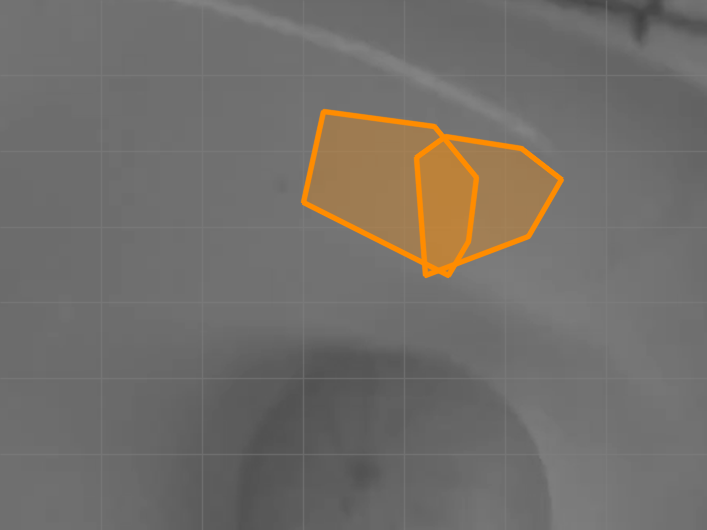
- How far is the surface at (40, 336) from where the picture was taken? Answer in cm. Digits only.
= 32.0
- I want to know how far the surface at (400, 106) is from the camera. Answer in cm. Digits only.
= 29.4
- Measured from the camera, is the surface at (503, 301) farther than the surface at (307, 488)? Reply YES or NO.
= YES
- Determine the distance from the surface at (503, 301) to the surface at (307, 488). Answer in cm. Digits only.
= 6.2
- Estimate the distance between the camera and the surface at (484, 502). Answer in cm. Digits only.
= 23.7
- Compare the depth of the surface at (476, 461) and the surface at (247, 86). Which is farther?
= surface at (247, 86)
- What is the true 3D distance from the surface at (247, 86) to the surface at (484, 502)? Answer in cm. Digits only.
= 11.6
